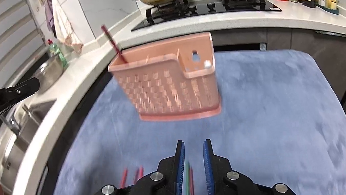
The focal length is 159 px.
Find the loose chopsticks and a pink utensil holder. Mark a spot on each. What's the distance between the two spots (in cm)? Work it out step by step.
Loose chopsticks: at (191, 191), depth ≈ 22.4 cm
Pink utensil holder: at (167, 83), depth ≈ 25.8 cm
Gap in the image plane ≈ 17.5 cm
Depth gap = 25.8 - 22.4 = 3.4 cm
Total distance = sqrt(gap in the image plane^2 + depth gap^2) = sqrt(17.5^2 + 3.4^2) = 17.8 cm
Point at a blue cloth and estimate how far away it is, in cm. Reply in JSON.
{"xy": [282, 114], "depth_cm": 27.8}
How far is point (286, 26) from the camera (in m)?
0.506
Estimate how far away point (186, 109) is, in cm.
30.8
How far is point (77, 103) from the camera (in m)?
0.440
